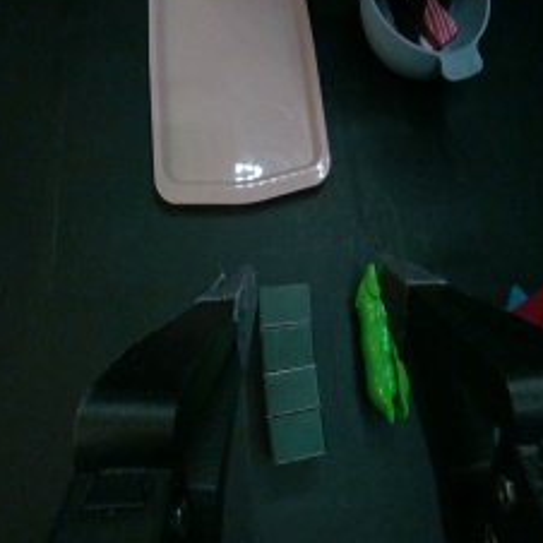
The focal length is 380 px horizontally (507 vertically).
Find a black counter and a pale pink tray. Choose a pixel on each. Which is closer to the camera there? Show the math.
Black counter: at (90, 265), depth ≈ 26.1 cm
Pale pink tray: at (234, 66), depth ≈ 32.2 cm
Compare the depths: 26.1 < 32.2
Answer: black counter
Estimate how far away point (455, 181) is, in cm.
32.3
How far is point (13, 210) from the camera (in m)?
0.264
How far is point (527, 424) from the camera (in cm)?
7.1
